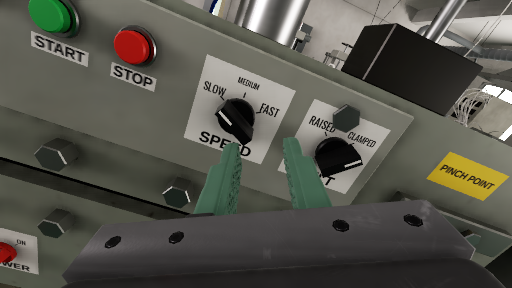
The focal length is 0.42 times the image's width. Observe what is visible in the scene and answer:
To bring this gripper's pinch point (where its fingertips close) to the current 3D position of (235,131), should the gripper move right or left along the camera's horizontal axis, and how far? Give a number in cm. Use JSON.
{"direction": "left", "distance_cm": 2.1}

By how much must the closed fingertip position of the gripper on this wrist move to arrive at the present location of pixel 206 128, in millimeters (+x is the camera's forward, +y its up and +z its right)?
(52, 21, -52)

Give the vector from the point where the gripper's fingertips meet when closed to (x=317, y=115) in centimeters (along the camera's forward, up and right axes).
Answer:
(4.5, 3.2, 5.3)

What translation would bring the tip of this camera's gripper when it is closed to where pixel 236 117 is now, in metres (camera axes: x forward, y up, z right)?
(0.023, 0.028, -0.020)

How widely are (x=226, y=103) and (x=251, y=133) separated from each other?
33 mm

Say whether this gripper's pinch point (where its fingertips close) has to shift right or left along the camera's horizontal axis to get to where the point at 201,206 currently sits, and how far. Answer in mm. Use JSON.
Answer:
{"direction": "left", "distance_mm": 29}

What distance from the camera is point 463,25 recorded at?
24.621 ft

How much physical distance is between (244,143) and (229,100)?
41mm

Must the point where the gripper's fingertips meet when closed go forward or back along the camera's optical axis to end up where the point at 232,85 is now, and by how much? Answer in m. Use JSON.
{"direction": "forward", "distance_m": 0.034}

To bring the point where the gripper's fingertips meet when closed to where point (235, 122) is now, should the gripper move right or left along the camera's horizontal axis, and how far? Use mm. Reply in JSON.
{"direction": "left", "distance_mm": 21}

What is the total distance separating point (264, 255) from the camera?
6.1 centimetres

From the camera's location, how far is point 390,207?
0.234 feet

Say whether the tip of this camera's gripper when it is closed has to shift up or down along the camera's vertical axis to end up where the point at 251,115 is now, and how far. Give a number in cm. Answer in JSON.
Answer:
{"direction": "up", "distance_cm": 3.1}

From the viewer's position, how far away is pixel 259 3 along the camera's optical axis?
0.968 feet

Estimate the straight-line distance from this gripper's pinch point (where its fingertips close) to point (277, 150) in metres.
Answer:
0.06

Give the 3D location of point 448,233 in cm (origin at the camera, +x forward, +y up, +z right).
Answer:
(6.1, -2.4, 5.2)

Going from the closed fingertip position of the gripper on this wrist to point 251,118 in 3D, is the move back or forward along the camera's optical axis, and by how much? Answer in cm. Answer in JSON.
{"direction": "forward", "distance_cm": 3.8}

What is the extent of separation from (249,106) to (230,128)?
2.9 cm

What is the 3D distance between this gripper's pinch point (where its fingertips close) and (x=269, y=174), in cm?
8.0

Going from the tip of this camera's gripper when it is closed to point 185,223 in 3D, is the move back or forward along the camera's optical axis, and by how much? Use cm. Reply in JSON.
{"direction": "back", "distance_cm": 8.8}
